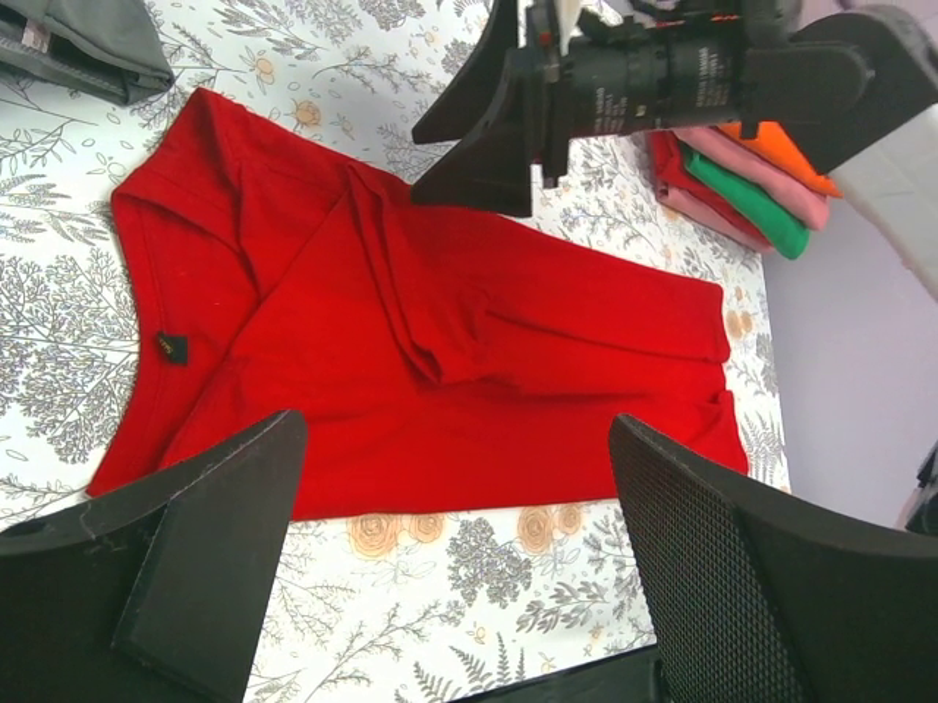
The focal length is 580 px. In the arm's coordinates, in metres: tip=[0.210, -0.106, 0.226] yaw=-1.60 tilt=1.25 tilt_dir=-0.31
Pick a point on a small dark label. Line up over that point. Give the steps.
Small dark label: at (173, 344)
Spot straight below the gripper: (199, 470)
Gap right in the image ≈ -0.023 m
Gap up in the image ≈ 0.062 m
Image right, in the arm's axes = (cos(yaw), sin(yaw)) = (cos(-1.60), sin(-1.60)) = (-0.029, -1.000)
Image up, in the arm's axes = (-sin(yaw), cos(yaw)) = (1.000, -0.029)
Move = gap right * image right + gap up * image up = -0.023 * (-0.029, -1.000) + 0.062 * (1.000, -0.029) = (0.063, 0.021) m
Goal = tip + move = (0.210, -0.106) + (0.063, 0.021) = (0.273, -0.085) m
Length of the move = sqrt(0.063^2 + 0.021^2) = 0.066 m
Lined up before moving (within 0.02 m)? 0.066 >= 0.02, so no
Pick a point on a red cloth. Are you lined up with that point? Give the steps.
Red cloth: at (460, 352)
Spot straight below the gripper: (199, 470)
Gap right in the image ≈ 0.160 m
Gap up in the image ≈ 0.090 m
Image right, in the arm's axes = (cos(yaw), sin(yaw)) = (cos(-1.60), sin(-1.60)) = (-0.029, -1.000)
Image up, in the arm's axes = (-sin(yaw), cos(yaw)) = (1.000, -0.029)
Move = gap right * image right + gap up * image up = 0.160 * (-0.029, -1.000) + 0.090 * (1.000, -0.029) = (0.085, -0.163) m
Goal = tip + move = (0.210, -0.106) + (0.085, -0.163) = (0.295, -0.269) m
Length of the move = sqrt(0.085^2 + (-0.163)^2) = 0.184 m
Lined up (within 0.02 m)? 0.184 >= 0.02, so no
